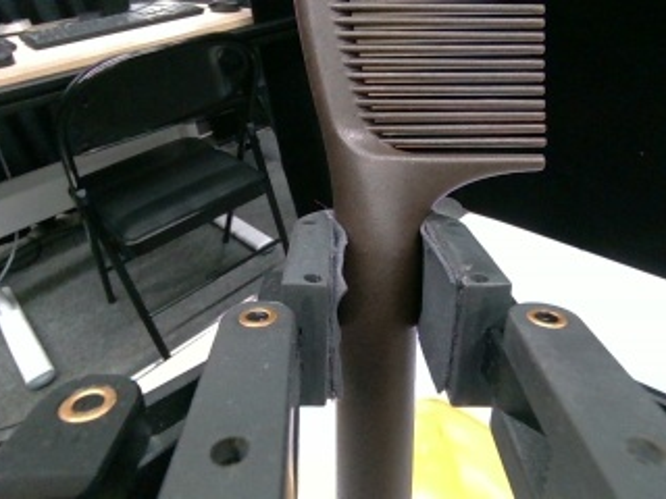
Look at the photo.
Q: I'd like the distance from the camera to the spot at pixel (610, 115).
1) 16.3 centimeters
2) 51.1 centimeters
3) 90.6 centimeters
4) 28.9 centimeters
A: 3) 90.6 centimeters
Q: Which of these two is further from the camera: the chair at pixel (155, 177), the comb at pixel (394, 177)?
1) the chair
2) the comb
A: 1) the chair
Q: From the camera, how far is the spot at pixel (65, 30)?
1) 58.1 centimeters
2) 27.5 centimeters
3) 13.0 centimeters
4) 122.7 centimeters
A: 4) 122.7 centimeters
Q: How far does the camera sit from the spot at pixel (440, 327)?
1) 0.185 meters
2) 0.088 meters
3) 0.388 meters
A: 2) 0.088 meters
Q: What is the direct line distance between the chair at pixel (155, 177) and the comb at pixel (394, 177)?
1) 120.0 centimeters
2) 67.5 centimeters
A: 1) 120.0 centimeters
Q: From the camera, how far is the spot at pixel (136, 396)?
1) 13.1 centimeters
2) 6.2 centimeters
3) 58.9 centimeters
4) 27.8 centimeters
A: 2) 6.2 centimeters
